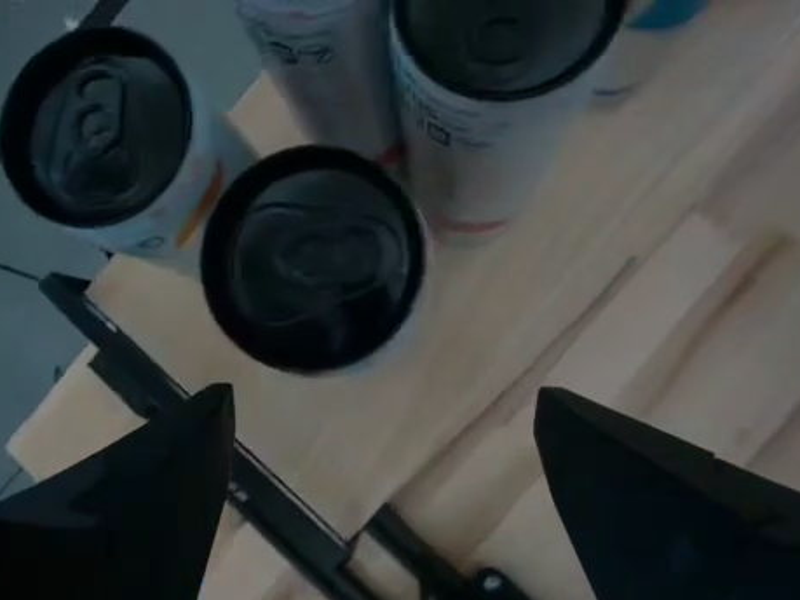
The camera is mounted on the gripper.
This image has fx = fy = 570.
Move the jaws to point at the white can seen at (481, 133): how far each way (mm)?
Right: 24 millimeters / up: 51 millimeters.
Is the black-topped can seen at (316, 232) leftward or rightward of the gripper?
Left.
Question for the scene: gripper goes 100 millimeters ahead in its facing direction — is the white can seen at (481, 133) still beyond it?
No.
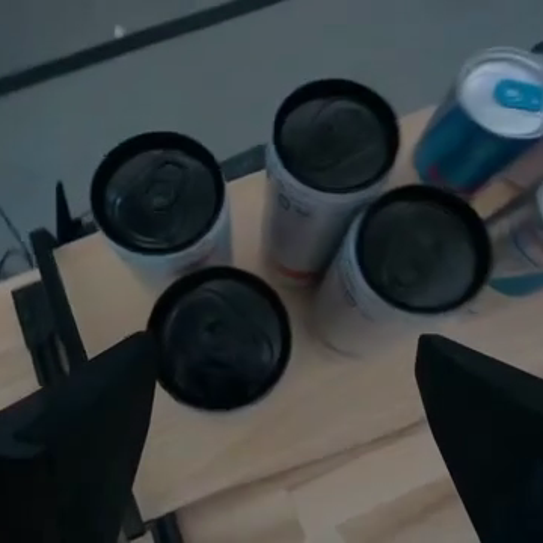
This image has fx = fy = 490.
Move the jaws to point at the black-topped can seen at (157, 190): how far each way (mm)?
Left: 49 millimeters / up: 21 millimeters.
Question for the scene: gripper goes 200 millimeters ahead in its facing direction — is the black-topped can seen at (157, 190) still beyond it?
No.
